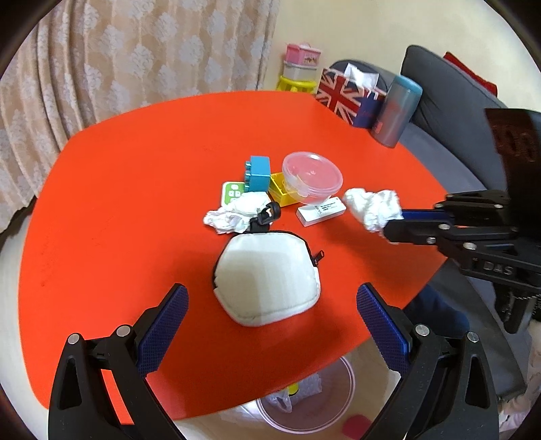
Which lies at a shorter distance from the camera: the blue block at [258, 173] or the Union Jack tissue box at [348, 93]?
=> The nearer one is the blue block.
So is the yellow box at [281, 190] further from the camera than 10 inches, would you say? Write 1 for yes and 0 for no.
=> 0
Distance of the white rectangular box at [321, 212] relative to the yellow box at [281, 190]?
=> I'd say 4.8 centimetres.
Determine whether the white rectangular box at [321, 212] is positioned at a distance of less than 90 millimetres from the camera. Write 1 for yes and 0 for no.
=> 0
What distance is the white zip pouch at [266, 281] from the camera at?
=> Depth: 14.9 centimetres.
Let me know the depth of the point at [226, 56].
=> Depth: 84.9 centimetres.
